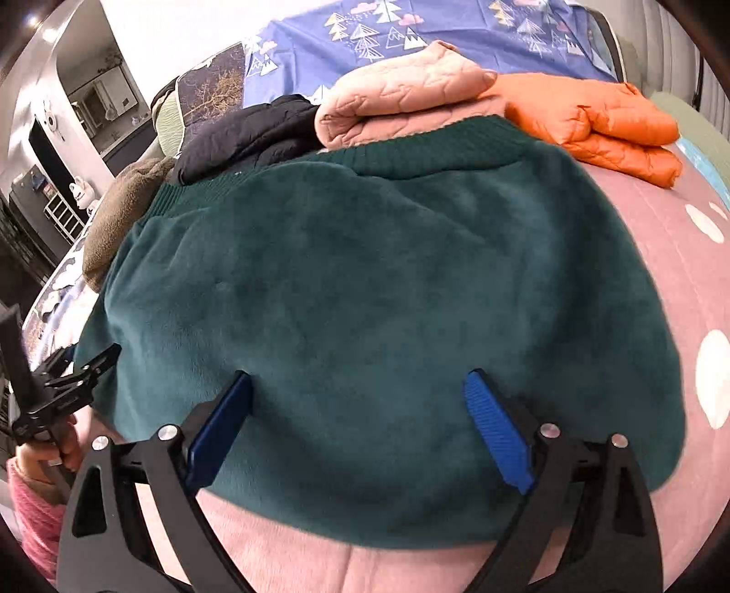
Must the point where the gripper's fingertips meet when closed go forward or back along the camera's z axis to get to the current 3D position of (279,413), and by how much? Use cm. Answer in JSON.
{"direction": "back", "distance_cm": 2.2}

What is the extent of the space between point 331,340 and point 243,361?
0.143ft

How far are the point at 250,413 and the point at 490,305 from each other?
11.4 cm

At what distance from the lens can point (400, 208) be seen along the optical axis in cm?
13.6

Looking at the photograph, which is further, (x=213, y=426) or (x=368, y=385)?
(x=368, y=385)

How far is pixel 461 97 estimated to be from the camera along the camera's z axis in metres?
0.232

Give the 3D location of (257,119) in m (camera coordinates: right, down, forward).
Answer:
(-0.139, -0.237, 0.293)

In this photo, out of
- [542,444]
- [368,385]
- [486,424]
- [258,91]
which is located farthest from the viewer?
[258,91]

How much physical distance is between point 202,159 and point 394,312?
0.352 m

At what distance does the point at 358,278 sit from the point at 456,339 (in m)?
0.052

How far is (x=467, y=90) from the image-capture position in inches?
8.83

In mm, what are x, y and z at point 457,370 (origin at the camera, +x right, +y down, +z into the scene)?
(38, 28, 103)

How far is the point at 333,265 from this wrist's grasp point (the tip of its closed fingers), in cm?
5.5

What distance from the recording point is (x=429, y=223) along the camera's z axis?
13.1 cm

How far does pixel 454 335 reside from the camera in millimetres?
109

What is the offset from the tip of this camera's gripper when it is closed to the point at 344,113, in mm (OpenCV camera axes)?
(-20, -235, 120)

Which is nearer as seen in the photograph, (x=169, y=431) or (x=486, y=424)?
(x=169, y=431)

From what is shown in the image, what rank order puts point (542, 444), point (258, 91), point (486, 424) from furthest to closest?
1. point (258, 91)
2. point (486, 424)
3. point (542, 444)

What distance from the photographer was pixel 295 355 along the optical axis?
0.117 m

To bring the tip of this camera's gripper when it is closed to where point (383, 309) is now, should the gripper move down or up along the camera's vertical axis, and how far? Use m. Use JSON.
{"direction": "up", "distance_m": 0.032}

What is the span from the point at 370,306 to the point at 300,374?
4.2 cm

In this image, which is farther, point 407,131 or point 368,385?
point 407,131

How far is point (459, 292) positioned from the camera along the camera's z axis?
116mm

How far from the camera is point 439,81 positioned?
0.220 metres

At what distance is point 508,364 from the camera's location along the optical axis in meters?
0.099

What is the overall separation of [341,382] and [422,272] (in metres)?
0.060

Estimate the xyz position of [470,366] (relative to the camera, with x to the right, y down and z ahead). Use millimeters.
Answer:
(43, 27, 103)
